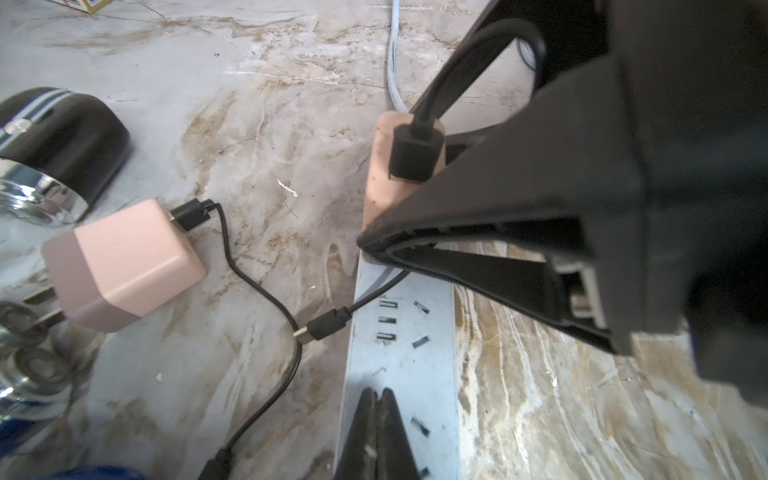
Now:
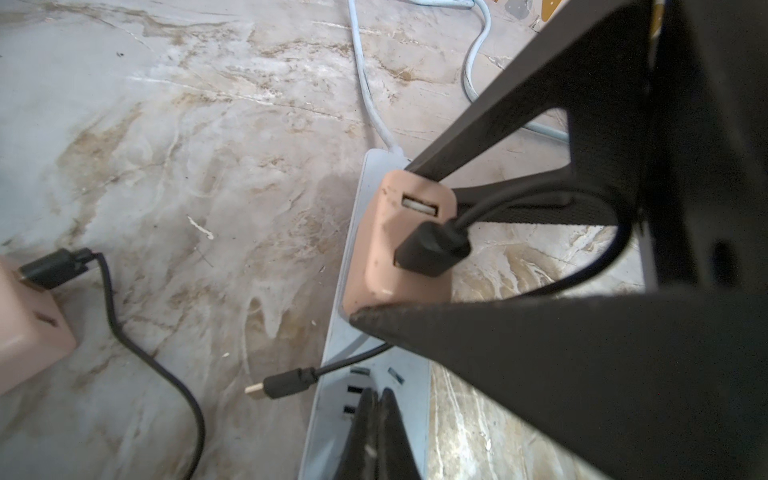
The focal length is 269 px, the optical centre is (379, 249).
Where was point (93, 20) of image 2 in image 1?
[195, 30]
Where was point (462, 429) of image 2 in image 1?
[527, 365]
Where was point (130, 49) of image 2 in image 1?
[224, 49]
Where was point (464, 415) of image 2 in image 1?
[529, 354]
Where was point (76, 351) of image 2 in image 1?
[205, 278]
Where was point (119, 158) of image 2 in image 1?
[223, 135]
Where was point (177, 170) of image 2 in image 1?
[265, 142]
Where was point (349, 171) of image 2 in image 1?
hidden
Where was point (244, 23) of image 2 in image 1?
[309, 16]
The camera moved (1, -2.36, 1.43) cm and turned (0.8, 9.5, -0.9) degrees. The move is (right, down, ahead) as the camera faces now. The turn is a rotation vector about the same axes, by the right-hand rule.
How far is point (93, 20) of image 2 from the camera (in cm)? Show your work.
In image 1: (195, 30)
Lens distortion: small, but non-square pixels can throw off triangulation
Depth by eye ≈ 18.1 cm
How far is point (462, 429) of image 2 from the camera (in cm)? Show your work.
In image 1: (527, 365)
Lens distortion: small, but non-square pixels can throw off triangulation
Depth by eye ≈ 13.1 cm
